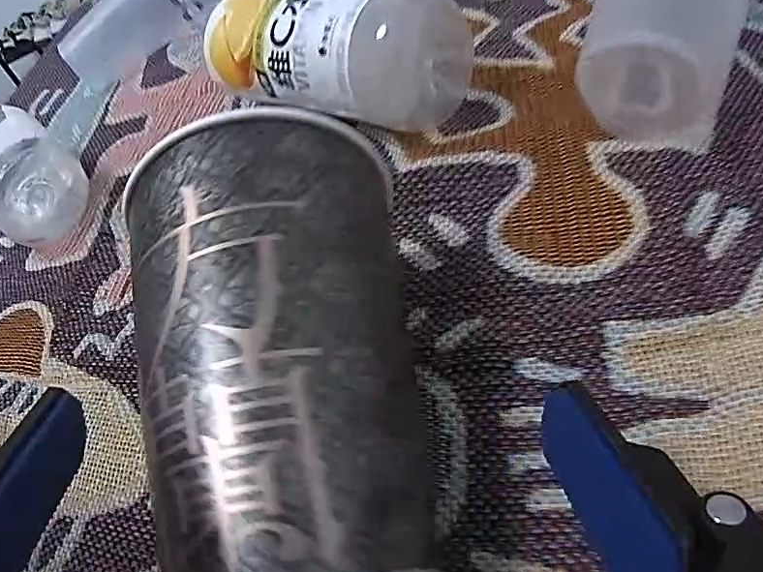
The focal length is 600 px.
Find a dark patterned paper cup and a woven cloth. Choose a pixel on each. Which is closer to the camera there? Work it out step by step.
Dark patterned paper cup: pixel (287, 440), depth ≈ 11.8 cm
Woven cloth: pixel (759, 260), depth ≈ 15.2 cm
Compare the depths: 11.8 < 15.2
Answer: dark patterned paper cup
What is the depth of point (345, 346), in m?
0.13
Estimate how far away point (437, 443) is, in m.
0.17
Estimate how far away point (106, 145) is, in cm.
39.0
